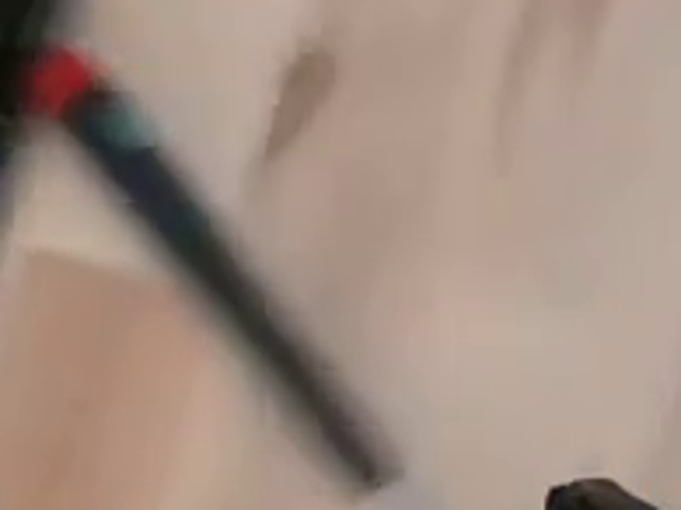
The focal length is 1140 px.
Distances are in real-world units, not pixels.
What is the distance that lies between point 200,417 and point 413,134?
0.231 feet

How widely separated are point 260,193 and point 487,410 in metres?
0.06

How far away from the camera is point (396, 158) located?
229mm

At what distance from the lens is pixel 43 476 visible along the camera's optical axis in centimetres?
22.8

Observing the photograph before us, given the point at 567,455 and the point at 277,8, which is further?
the point at 277,8

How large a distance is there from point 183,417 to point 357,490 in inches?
1.49

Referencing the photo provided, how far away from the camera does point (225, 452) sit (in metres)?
0.22

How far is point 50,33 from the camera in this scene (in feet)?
0.80

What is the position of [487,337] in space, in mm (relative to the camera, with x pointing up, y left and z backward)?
(-16, -27, -220)

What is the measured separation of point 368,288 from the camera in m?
0.23

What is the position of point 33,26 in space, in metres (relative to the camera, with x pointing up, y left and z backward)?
(0.048, 0.065, -0.235)

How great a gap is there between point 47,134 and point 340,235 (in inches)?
2.70

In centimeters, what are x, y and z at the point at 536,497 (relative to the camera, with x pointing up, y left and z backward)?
(-4.5, -3.5, -21.3)

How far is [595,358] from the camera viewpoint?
21.6cm

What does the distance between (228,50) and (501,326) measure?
80 millimetres

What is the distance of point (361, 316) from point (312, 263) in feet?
0.05

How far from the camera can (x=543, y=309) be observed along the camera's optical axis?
0.719 ft

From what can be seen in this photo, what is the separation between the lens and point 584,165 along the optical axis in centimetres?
22.3

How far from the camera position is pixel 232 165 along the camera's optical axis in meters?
0.23
